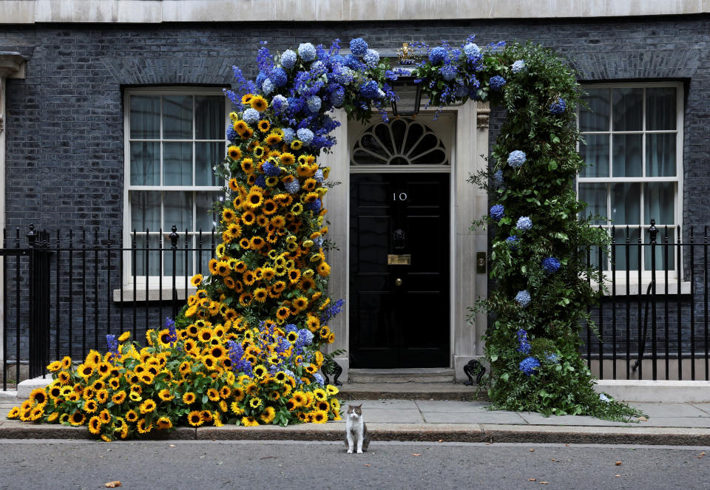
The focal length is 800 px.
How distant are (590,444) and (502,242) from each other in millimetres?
2103

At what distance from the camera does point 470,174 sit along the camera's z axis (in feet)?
27.6

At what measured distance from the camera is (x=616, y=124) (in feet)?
31.1

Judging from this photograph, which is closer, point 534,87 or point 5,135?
point 534,87

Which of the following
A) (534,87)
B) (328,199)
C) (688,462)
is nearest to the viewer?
(688,462)

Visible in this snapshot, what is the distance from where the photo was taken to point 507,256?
7.70 m

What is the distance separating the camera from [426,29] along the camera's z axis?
922 cm

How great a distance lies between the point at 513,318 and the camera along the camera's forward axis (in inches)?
310

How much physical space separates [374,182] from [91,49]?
3.64 m

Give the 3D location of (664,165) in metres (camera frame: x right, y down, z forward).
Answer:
(3.67, -0.95, 9.47)

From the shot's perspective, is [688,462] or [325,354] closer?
[688,462]

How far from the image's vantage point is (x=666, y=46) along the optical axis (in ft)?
30.0

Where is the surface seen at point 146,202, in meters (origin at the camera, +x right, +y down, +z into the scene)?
(-2.50, -0.50, 9.55)

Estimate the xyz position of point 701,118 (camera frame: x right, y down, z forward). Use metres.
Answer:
(3.98, -1.45, 9.17)

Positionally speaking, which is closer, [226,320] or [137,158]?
[226,320]

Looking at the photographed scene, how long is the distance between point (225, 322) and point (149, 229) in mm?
2369

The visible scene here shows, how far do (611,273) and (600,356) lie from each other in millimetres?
1263

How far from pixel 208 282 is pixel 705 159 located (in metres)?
5.79

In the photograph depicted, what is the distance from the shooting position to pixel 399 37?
9227 millimetres

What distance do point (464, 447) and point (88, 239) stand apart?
5.13 metres

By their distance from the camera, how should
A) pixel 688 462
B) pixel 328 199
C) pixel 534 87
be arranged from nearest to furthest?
pixel 688 462
pixel 534 87
pixel 328 199

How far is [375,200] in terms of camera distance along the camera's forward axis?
31.2 ft

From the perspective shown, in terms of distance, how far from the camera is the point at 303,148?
7832 millimetres
